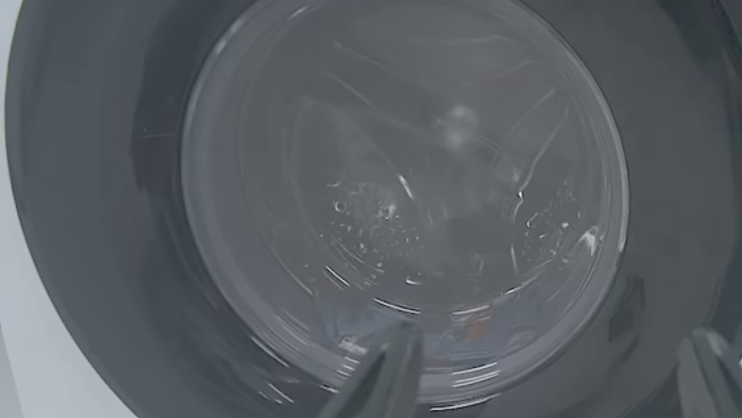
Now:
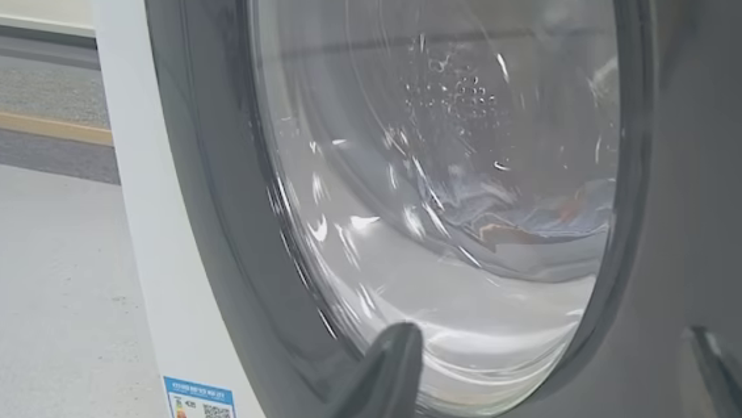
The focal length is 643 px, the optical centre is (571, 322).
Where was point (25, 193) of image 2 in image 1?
out of view
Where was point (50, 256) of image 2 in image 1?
out of view
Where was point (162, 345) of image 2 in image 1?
out of view
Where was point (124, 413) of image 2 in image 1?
out of view
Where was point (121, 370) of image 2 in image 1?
out of view
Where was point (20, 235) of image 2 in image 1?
out of view
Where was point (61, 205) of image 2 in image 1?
out of view
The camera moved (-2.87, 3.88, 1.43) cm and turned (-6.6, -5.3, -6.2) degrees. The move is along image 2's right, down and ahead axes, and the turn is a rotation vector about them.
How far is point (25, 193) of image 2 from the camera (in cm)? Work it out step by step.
In image 1: out of view, so can't triangulate
Depth by eye: about 127.1 cm
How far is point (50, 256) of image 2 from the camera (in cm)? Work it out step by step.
In image 1: out of view, so can't triangulate
Depth by eye: about 109.9 cm
